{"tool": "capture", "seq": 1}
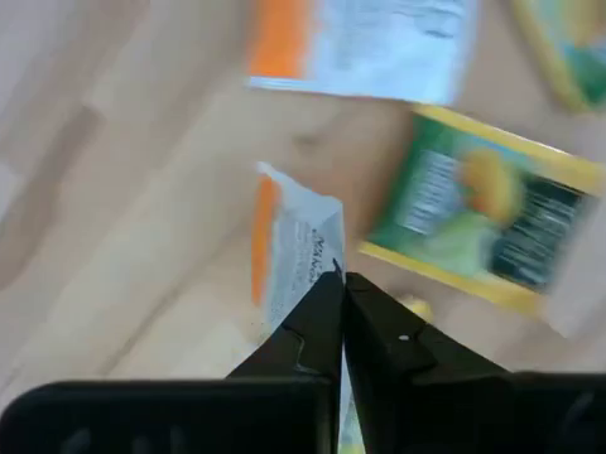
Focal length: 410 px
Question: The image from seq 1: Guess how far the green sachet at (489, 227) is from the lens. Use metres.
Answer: 0.163 m

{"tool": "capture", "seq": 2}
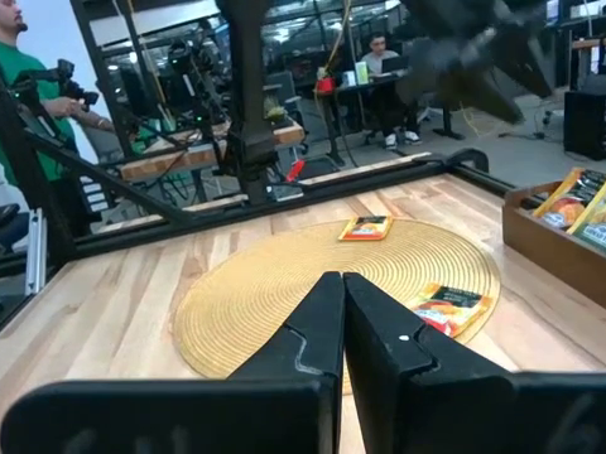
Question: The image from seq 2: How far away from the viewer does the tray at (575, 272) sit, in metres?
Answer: 0.368 m

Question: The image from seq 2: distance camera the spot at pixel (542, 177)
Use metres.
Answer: 2.774 m

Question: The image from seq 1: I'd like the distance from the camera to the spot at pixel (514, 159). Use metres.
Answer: 0.157 m

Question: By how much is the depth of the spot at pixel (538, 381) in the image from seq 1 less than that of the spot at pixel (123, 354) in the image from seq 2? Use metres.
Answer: 0.404 m

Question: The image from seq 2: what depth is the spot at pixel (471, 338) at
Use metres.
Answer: 0.348 m

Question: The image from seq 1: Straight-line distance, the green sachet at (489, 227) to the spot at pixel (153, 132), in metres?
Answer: 0.144 m

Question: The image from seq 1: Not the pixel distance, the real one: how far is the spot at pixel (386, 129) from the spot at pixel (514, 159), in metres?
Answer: 0.051 m

